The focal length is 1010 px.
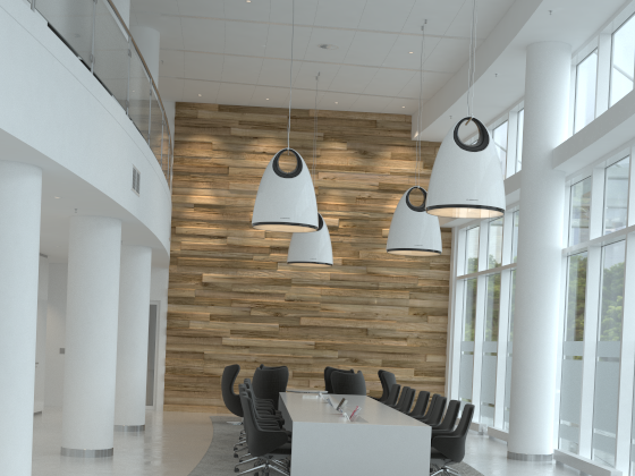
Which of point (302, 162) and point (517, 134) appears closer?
point (302, 162)

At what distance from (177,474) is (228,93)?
1147 cm

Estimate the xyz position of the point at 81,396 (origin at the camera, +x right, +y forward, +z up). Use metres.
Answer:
(-3.03, 12.83, -2.02)

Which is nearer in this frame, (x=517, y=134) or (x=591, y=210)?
(x=591, y=210)

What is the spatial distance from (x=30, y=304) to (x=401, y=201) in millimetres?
7754

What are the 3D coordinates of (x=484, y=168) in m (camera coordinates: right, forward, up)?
(1.78, 10.82, 0.73)

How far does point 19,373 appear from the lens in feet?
30.1

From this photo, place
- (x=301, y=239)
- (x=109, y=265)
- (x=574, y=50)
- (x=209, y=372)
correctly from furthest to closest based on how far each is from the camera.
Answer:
1. (x=209, y=372)
2. (x=301, y=239)
3. (x=574, y=50)
4. (x=109, y=265)

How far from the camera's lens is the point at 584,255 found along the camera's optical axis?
48.4 feet

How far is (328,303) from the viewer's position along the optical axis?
72.3 ft

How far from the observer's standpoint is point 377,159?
2238 centimetres

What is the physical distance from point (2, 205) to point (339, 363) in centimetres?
1345

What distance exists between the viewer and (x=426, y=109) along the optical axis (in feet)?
69.7

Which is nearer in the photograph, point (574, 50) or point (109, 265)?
point (109, 265)

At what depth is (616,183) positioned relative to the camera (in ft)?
44.7

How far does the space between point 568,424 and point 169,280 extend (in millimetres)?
10181

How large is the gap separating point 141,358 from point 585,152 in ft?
26.0

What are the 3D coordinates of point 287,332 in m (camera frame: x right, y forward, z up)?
(-0.66, 21.95, -2.07)

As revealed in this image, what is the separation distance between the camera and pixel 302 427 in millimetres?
10597

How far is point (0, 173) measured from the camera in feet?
30.3

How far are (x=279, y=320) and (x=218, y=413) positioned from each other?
7.97 ft

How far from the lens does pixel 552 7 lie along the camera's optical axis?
44.8 ft

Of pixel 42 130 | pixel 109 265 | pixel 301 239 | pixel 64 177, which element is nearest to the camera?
pixel 42 130
